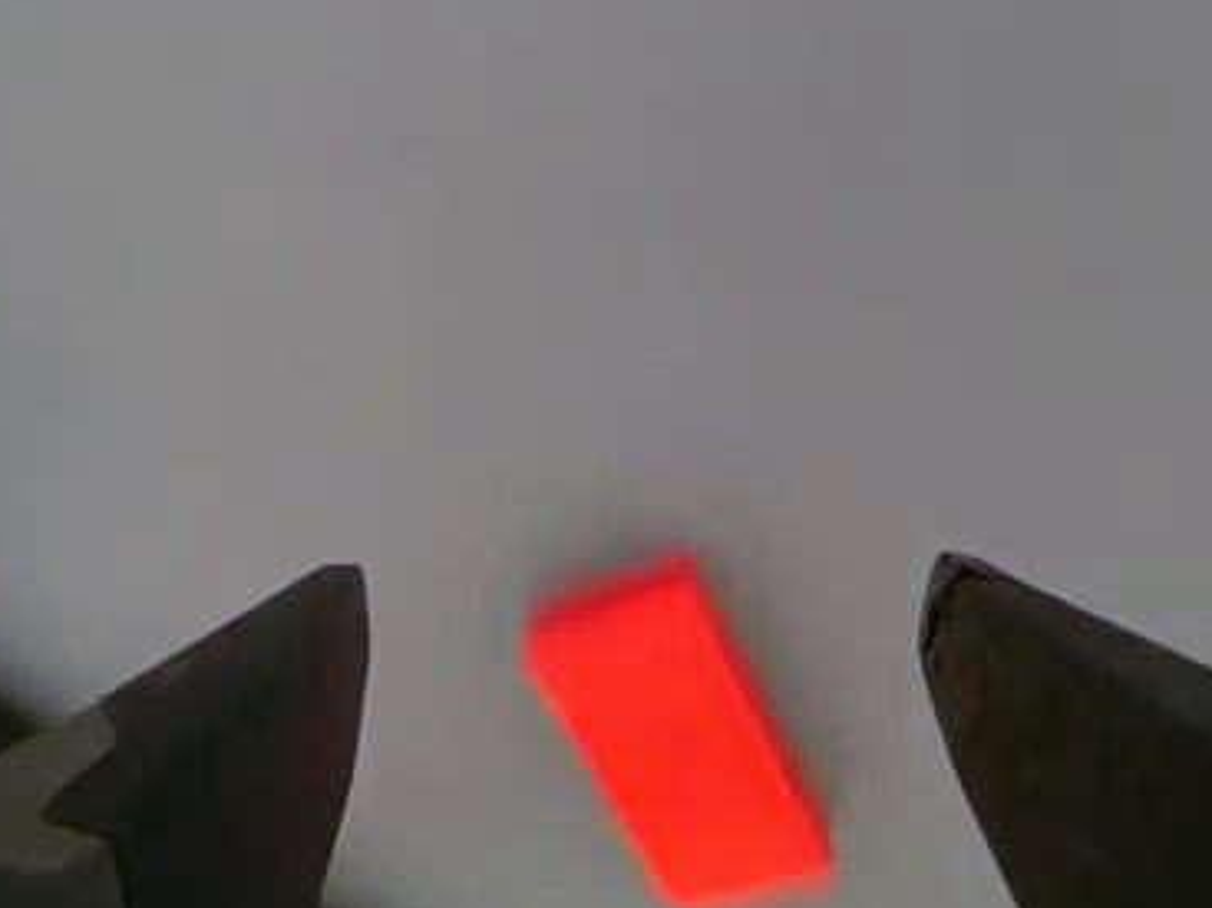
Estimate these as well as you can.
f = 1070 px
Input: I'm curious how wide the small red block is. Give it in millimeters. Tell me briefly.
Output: It measures about 29 millimetres.
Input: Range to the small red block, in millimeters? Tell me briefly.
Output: Around 165 millimetres.
